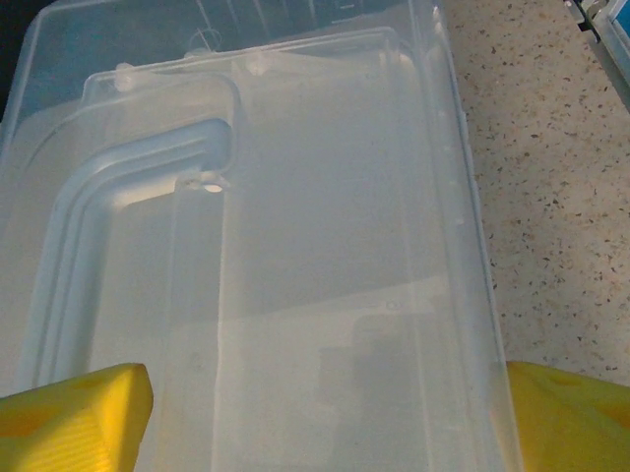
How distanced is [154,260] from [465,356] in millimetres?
180

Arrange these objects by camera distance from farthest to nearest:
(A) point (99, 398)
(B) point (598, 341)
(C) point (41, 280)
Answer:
(C) point (41, 280) → (B) point (598, 341) → (A) point (99, 398)

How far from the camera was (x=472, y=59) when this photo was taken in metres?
0.248

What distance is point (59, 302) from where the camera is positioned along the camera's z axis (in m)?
0.222

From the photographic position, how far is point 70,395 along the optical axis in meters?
0.073

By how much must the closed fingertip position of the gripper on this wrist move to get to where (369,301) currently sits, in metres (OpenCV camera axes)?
(0.027, -0.002, 0.113)

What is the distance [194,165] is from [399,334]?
0.157 metres

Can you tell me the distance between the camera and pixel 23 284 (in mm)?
247

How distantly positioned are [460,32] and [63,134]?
277 millimetres

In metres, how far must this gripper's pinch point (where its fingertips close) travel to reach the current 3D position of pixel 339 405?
0.111

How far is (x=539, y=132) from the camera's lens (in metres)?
0.225

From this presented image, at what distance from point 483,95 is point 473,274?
0.380 feet

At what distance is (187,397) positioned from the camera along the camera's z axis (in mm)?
200

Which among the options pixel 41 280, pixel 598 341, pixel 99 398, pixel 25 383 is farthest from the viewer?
pixel 41 280

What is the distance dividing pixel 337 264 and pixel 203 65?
168 mm

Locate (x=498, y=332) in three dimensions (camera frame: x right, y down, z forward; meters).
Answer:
(0.092, 0.047, 0.193)

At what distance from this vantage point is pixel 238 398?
0.198m

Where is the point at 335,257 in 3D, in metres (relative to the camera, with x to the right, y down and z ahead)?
(0.010, 0.010, 0.216)

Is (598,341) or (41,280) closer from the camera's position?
(598,341)

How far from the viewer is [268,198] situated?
230 millimetres

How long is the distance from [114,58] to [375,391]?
0.271 meters

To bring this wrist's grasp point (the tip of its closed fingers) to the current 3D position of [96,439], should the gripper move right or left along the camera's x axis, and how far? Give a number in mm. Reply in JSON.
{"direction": "left", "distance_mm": 44}

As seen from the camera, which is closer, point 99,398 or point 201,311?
point 99,398

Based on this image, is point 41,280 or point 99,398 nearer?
point 99,398

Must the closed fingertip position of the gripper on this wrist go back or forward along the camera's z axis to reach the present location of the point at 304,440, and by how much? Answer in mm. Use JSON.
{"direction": "forward", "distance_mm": 97}

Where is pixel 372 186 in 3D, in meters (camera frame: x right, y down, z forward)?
(0.033, -0.031, 0.225)

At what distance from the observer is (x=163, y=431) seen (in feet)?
0.648
